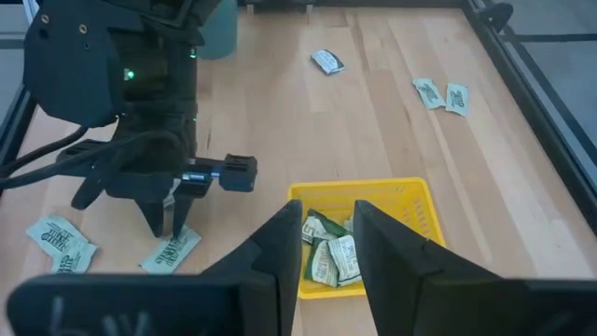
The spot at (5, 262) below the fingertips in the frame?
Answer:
Yes.
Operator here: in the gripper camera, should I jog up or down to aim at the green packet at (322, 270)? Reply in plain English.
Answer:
From the wrist cam's viewpoint, getting the tool on the green packet at (322, 270) means going down.
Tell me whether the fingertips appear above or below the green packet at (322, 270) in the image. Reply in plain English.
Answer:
In the image, the fingertips are above the green packet at (322, 270).
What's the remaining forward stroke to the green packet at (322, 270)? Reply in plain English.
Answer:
Only counting the approach direction, the green packet at (322, 270) is forward of the fingertip plane by 0.167 m.
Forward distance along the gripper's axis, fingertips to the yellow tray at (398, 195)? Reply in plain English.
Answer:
Looking down the gripper's axis, the fingertips are behind the yellow tray by 0.220 m.
